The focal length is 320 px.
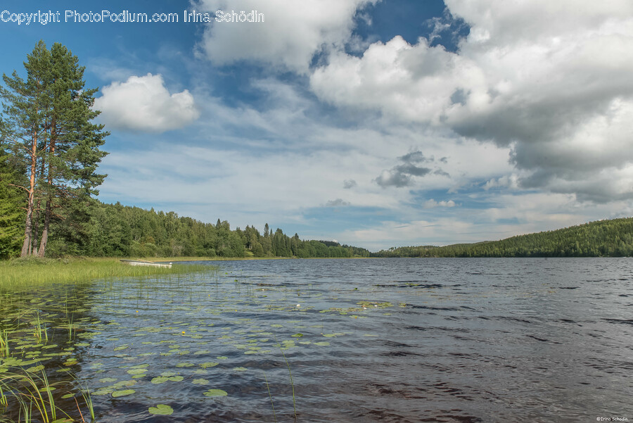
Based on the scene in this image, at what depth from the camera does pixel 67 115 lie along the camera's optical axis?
3916 centimetres

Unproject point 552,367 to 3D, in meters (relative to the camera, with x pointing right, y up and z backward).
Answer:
(6.14, -4.06, -8.34)

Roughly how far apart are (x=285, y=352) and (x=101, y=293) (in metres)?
17.8

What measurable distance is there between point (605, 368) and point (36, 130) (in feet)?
176

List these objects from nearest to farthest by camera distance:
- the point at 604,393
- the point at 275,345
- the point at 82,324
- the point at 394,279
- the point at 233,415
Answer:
the point at 233,415 → the point at 604,393 → the point at 275,345 → the point at 82,324 → the point at 394,279

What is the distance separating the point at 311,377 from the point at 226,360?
244 centimetres

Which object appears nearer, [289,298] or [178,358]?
[178,358]

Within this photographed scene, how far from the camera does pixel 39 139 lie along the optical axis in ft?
128

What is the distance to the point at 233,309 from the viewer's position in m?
16.5

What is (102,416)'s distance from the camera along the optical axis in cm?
542

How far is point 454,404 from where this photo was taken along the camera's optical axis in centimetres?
621

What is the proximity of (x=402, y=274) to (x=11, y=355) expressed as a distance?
46.0 metres

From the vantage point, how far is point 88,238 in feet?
155

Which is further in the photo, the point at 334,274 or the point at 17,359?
the point at 334,274

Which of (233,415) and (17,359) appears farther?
(17,359)

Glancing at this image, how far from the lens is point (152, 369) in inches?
299

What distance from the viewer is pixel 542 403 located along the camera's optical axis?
633 centimetres

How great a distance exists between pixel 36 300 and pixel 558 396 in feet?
74.5

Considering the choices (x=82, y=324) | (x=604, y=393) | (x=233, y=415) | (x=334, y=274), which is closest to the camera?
(x=233, y=415)

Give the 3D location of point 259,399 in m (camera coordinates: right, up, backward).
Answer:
(-1.12, -3.70, -6.32)

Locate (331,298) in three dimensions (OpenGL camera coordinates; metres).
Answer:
(0.99, -5.72, -21.02)

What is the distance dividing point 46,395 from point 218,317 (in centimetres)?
822

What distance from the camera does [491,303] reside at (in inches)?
739
